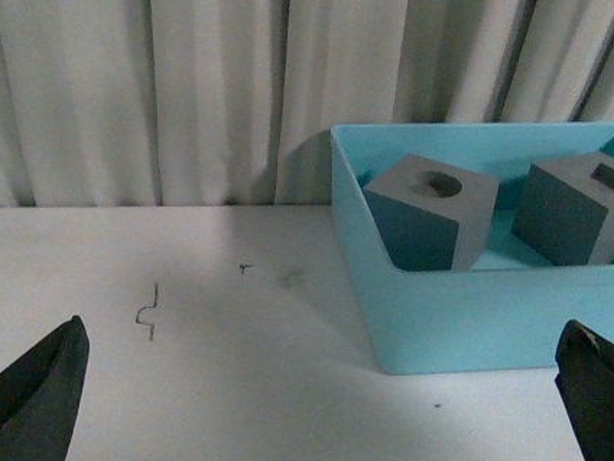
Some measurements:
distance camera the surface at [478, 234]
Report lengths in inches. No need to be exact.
21 inches
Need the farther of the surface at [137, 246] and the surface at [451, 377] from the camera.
The surface at [137, 246]
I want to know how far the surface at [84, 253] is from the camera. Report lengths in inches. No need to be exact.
21 inches
